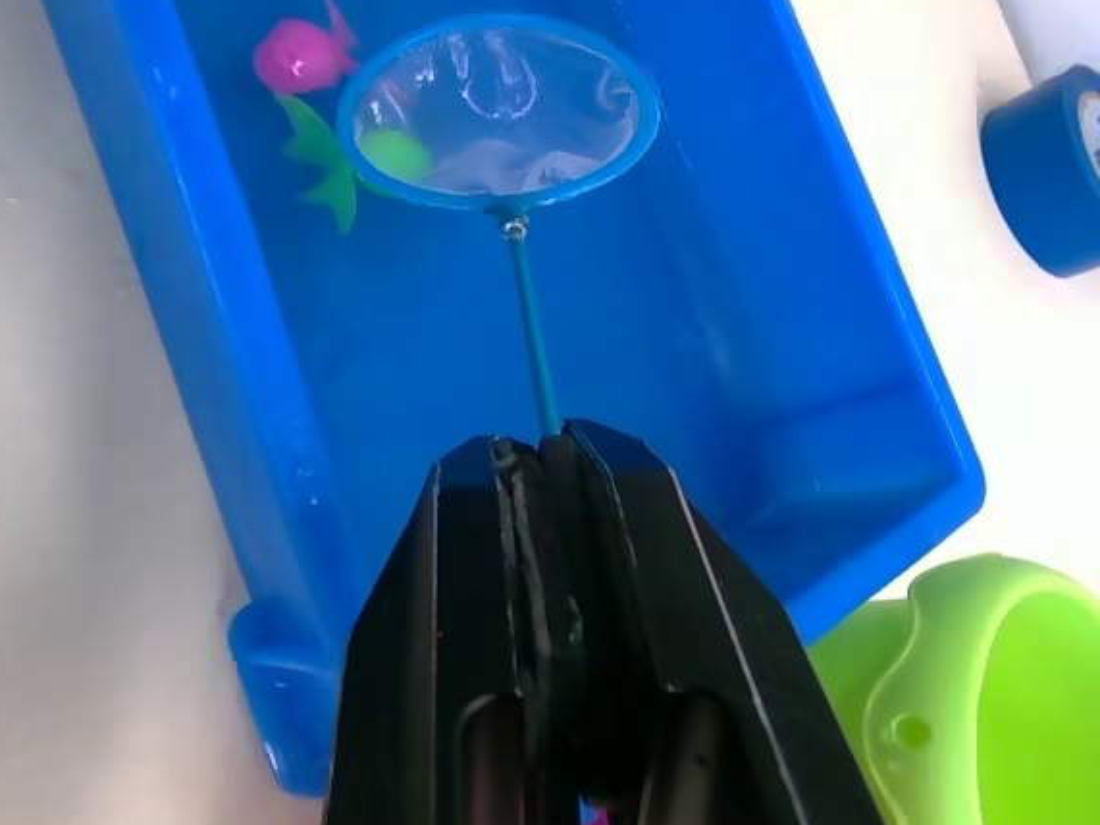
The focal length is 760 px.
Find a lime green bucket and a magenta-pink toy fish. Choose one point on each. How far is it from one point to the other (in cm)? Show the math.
Lime green bucket: at (960, 685), depth: about 15.7 cm
Magenta-pink toy fish: at (301, 58), depth: about 18.6 cm
Offset in the image plane: about 20.5 cm
Depth offset = 18.6 - 15.7 = 2.9 cm
Distance = sqrt(offset in the image plane^2 + depth offset^2) = sqrt(20.5^2 + 2.9^2) = 20.7 cm
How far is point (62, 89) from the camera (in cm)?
17.0
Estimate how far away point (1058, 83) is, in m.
0.433
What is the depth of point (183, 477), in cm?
16.5
